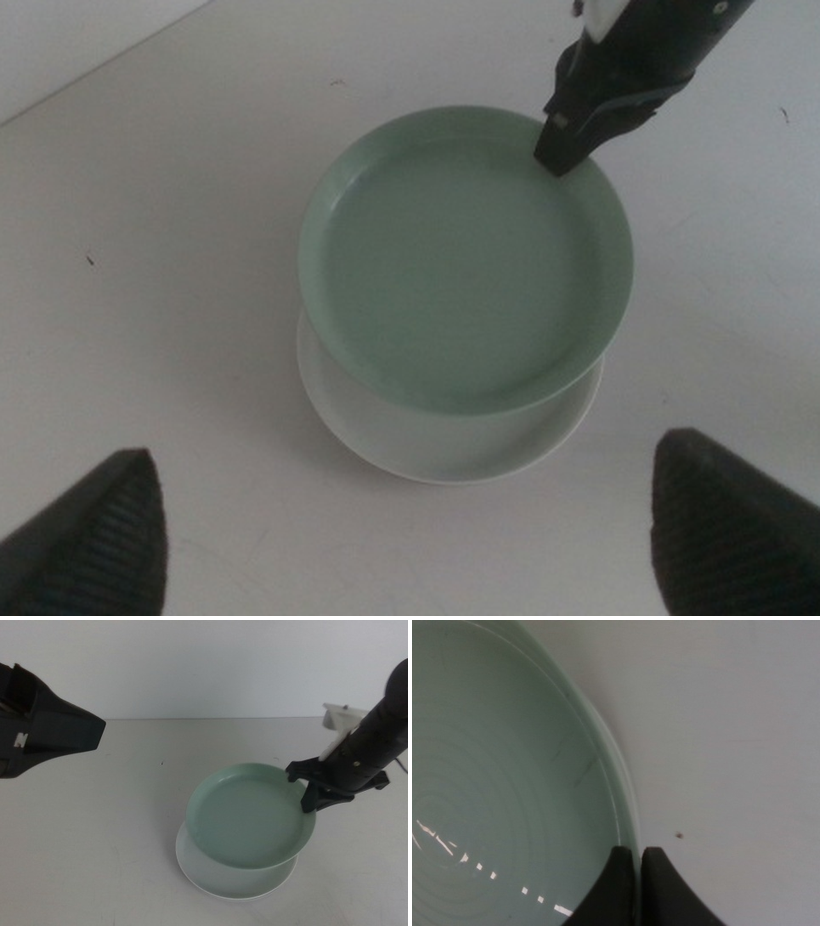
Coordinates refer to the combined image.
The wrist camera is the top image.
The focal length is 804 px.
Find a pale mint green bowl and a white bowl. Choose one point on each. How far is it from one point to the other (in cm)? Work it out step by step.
Pale mint green bowl: at (463, 259), depth ≈ 45.7 cm
White bowl: at (351, 419), depth ≈ 48.6 cm
Gap across the image ≈ 11.5 cm
Depth gap = 48.6 − 45.7 = 2.9 cm
Total distance = √(gap across the image² + depth gap²) = √(11.5² + 2.9²) = 11.9 cm
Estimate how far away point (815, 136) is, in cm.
59.3
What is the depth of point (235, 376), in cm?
51.2
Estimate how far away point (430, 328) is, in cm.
44.6
